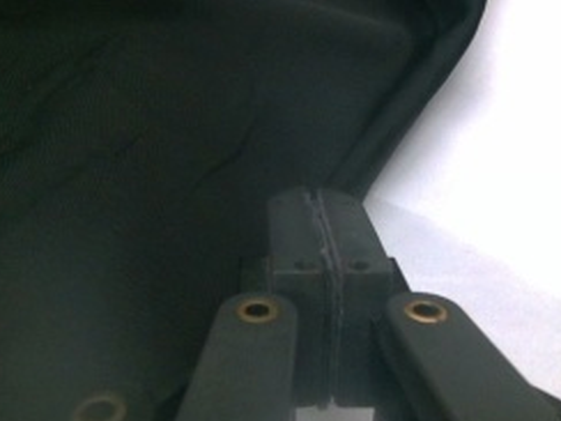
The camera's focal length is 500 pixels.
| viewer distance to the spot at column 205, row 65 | 154 millimeters |
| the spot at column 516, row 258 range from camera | 139 millimeters |
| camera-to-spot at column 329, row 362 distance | 82 millimeters |
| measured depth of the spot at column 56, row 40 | 159 millimeters |
